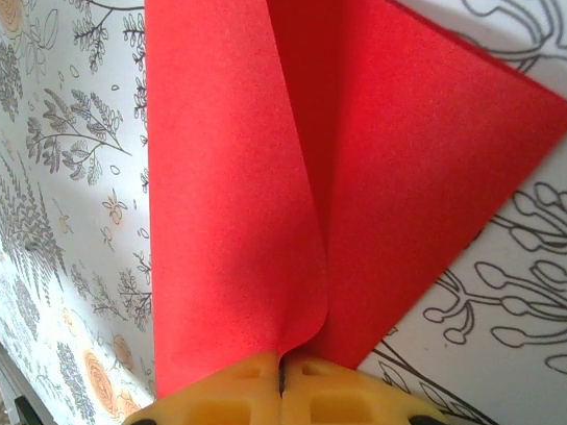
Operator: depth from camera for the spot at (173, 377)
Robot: around 12.2 cm
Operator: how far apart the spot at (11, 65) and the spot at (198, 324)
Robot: around 15.8 cm
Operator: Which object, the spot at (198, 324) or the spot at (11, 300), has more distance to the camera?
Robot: the spot at (11, 300)
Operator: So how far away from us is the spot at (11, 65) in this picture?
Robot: around 18.1 cm
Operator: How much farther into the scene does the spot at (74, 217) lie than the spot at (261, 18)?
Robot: around 10.3 cm
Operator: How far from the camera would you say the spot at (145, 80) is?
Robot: around 9.9 cm
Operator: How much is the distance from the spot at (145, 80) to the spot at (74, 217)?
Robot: around 10.0 cm
